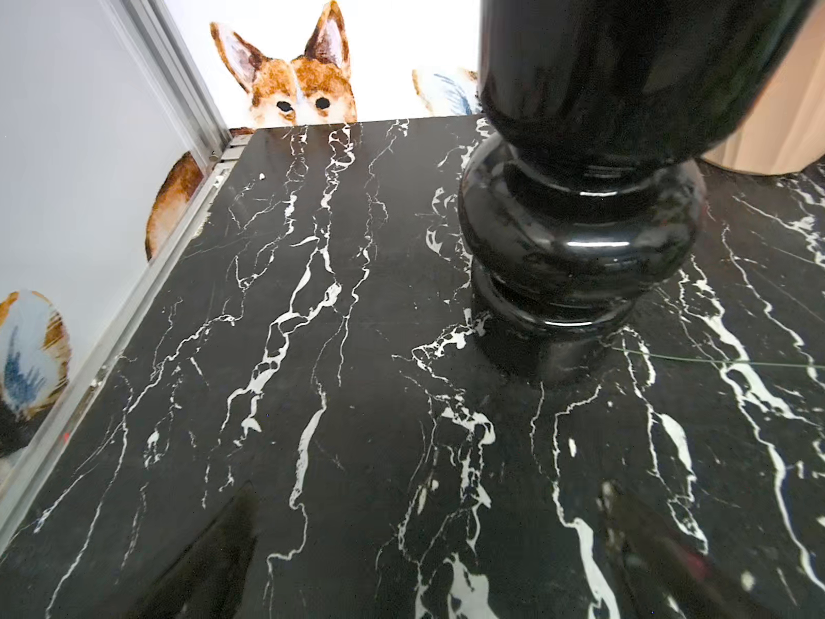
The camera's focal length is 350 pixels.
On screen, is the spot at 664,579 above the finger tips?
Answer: No.
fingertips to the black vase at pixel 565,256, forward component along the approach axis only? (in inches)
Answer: Looks like 2.3 inches.
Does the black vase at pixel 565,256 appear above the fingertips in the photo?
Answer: Yes.
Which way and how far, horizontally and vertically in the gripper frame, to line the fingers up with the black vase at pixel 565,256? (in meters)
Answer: You'd move 0.050 meters to the right and 0.044 meters up.
